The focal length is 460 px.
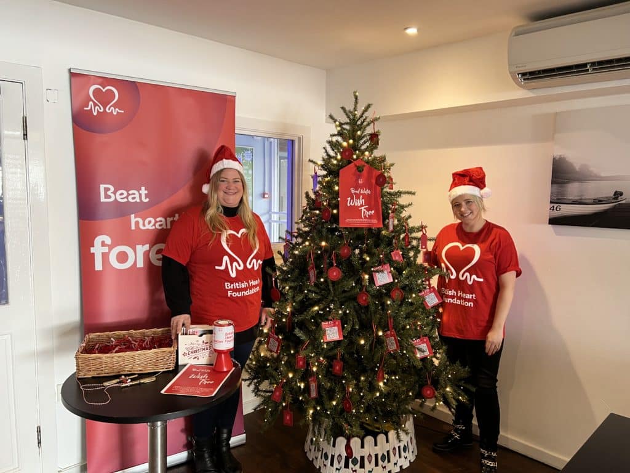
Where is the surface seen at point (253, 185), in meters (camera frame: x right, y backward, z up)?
(-0.46, -3.44, 0.39)

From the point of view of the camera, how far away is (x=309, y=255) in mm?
2387

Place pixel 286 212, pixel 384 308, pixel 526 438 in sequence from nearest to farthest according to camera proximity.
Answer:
pixel 384 308
pixel 526 438
pixel 286 212

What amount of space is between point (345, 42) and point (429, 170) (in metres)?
1.04

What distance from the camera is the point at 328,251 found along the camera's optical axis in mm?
2369

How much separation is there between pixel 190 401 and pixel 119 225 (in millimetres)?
1255

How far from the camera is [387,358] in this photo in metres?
2.35

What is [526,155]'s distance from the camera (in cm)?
271

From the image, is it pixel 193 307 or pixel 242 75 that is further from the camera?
pixel 242 75

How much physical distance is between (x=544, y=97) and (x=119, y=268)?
249 centimetres

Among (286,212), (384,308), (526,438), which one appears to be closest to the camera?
(384,308)

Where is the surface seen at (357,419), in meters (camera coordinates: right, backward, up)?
(0.21, -2.33, -0.93)

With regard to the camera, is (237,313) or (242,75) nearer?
(237,313)

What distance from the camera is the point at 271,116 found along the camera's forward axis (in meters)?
3.21

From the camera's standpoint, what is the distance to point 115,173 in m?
2.45

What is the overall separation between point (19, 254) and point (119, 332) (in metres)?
0.68

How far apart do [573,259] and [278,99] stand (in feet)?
7.01

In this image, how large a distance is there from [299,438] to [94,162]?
2.03 metres

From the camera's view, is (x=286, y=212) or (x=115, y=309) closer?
(x=115, y=309)

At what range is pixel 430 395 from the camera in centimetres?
235

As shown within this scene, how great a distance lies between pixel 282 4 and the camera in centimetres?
222

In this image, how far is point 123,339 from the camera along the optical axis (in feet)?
6.69

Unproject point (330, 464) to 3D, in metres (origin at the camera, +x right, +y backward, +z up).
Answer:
(0.08, -2.46, -1.22)
